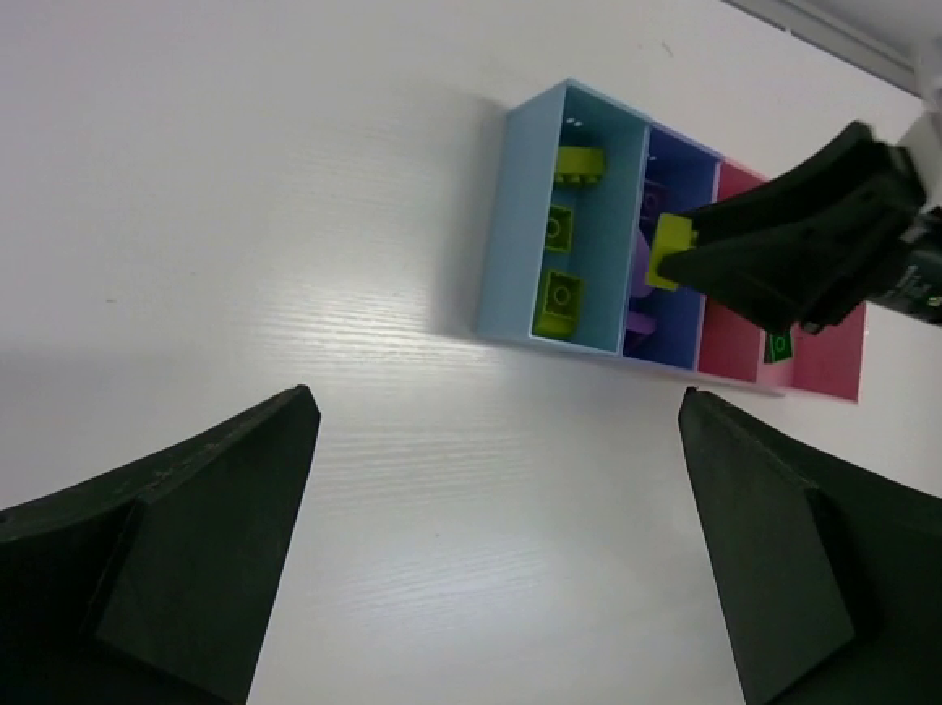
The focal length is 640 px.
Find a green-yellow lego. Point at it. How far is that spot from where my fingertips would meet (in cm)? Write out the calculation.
Where the fingertips would meet: at (496, 404), depth ≈ 14.9 cm
Green-yellow lego: at (560, 292), depth ≈ 46.0 cm
Forward = object depth - fingertip depth = 46.0 - 14.9 = 31.1 cm
Right of the fingertips ≈ 3.2 cm
Down from the fingertips ≈ -4.2 cm
Total distance = √(forward² + right² + down²) = √(31.1² + 3.2² + (-4.2)²) = 31.5 cm
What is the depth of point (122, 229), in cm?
33.1
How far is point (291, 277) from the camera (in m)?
0.378
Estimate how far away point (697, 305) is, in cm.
46.7
